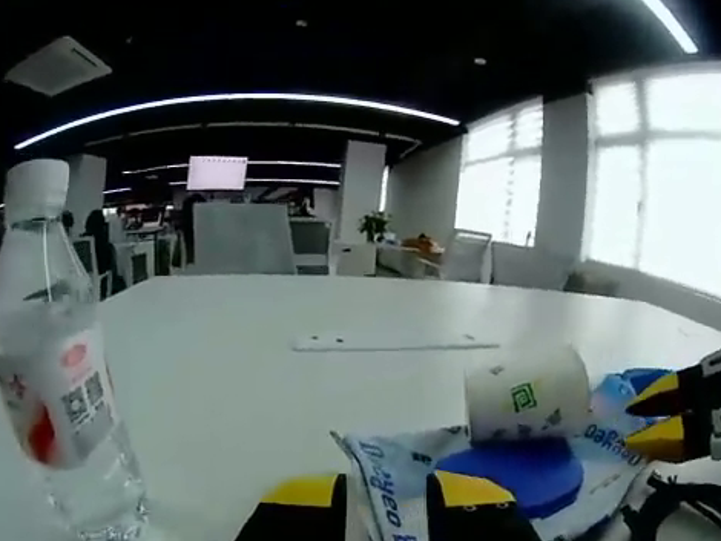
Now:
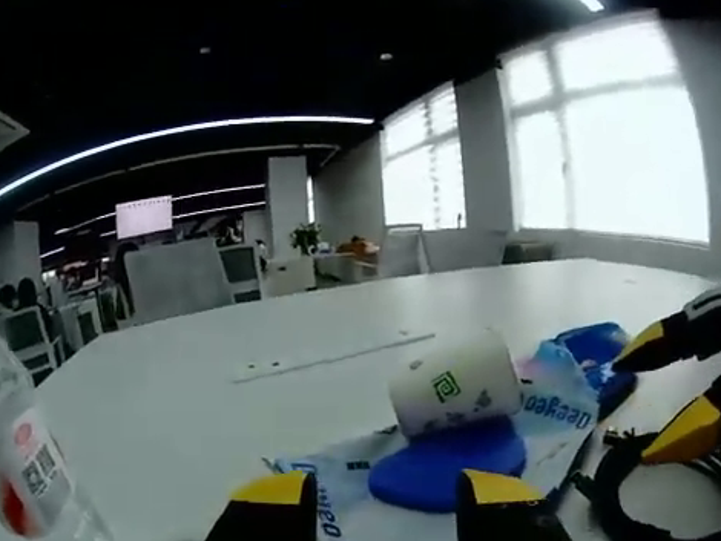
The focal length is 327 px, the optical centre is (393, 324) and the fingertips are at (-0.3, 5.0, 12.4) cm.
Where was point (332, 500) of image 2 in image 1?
[396, 488]
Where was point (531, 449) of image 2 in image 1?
[587, 476]
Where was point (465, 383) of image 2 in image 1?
[542, 398]
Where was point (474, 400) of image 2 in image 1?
[546, 417]
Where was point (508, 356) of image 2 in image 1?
[586, 379]
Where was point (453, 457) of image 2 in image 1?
[515, 468]
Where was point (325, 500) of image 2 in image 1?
[391, 486]
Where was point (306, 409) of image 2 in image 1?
[368, 392]
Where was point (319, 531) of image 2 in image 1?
[383, 518]
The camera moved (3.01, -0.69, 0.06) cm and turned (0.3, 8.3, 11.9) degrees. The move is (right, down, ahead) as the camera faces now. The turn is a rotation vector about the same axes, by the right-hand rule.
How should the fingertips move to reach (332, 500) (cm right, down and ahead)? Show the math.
Same point in image 1: (396, 488)
Lens distortion: too large to triangulate
Estimated depth ~ 15.8 cm
Right of the camera ~ -3.4 cm
Down from the camera ~ 9.6 cm
Offset = (right, down, depth) - fingertips = (-3.4, 9.6, 15.8) - (-0.3, 5.0, 12.4) = (-3.1, 4.6, 3.4) cm
Would closing now pinch that exact spot? no
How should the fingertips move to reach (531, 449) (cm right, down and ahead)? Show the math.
Same point in image 1: (587, 476)
Lens distortion: too large to triangulate
Estimated depth ~ 19.5 cm
Right of the camera ~ 9.3 cm
Down from the camera ~ 8.5 cm
Offset = (right, down, depth) - fingertips = (9.3, 8.5, 19.5) - (-0.3, 5.0, 12.4) = (9.6, 3.5, 7.1) cm
Would closing now pinch that exact spot? no
